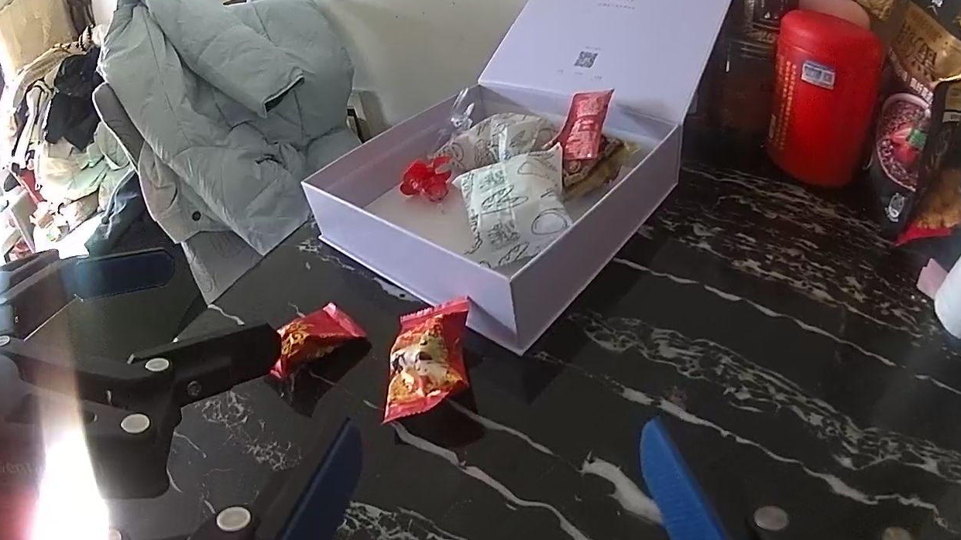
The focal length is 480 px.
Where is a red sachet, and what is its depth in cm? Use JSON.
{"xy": [425, 359], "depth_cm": 25.5}
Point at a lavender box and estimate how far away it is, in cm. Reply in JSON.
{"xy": [627, 13], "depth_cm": 39.7}
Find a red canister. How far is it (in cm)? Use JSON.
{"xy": [829, 62], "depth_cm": 28.5}
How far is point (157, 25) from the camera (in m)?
0.601
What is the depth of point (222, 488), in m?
0.234
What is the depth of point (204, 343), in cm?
12.1
